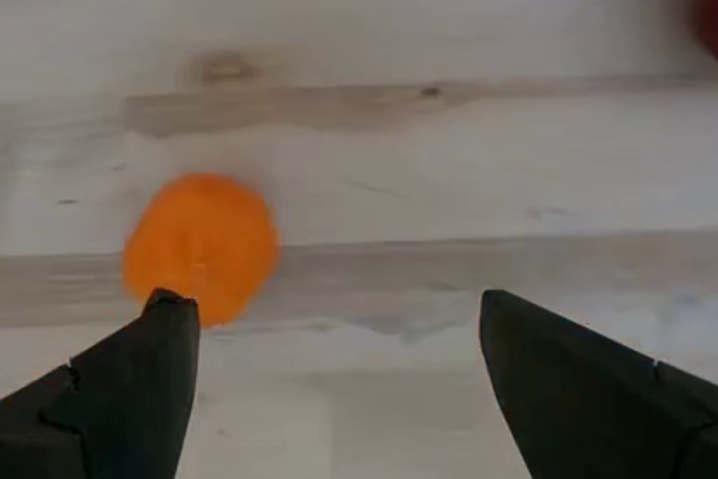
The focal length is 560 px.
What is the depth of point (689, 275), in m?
0.181
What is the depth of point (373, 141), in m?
0.169
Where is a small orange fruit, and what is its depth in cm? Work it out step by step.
Position in the image: (202, 243)
Edges: (145, 215), (263, 284)
Apparent size = sqrt((263 - 145)^2 + (284 - 215)^2) = 137 px
Real size ≈ 3.9 cm
Depth = focal length * real size / apparent size = 560 * 3.9 / 137 = 15.9 cm
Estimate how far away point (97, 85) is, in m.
0.167
